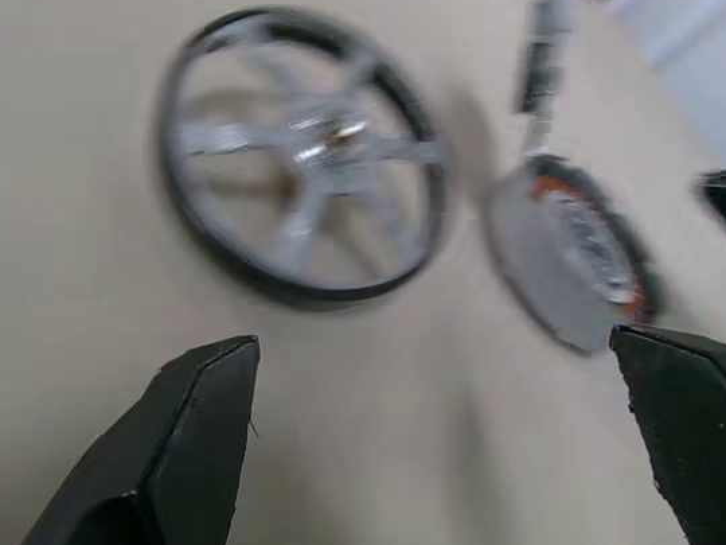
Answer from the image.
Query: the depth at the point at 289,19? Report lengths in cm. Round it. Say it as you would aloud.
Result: Sixteen centimetres.
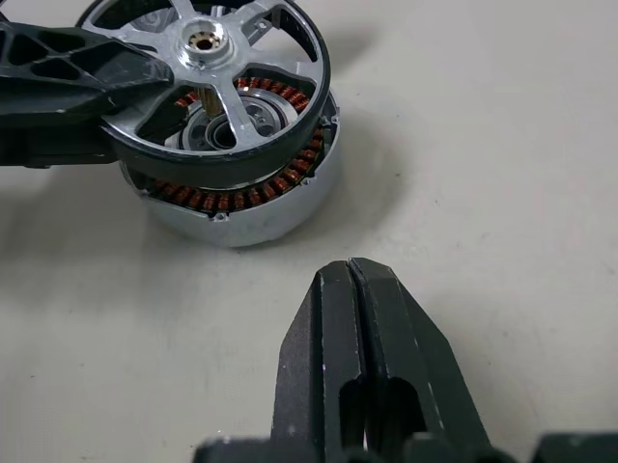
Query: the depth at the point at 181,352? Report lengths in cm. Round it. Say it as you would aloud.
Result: Fifteen centimetres.
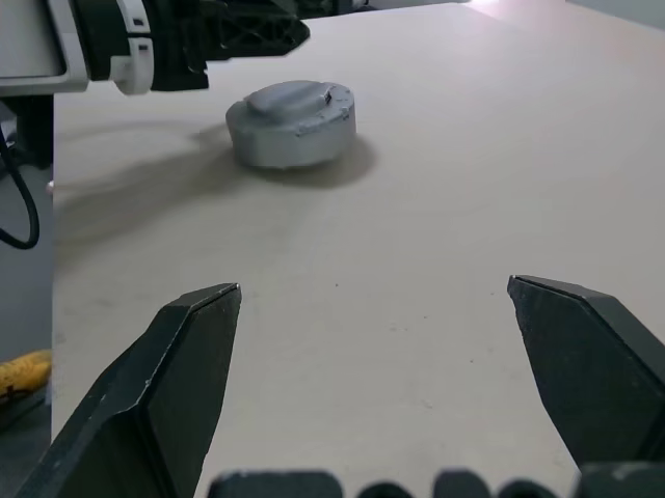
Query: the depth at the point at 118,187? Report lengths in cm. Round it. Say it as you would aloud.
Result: Twenty-eight centimetres.
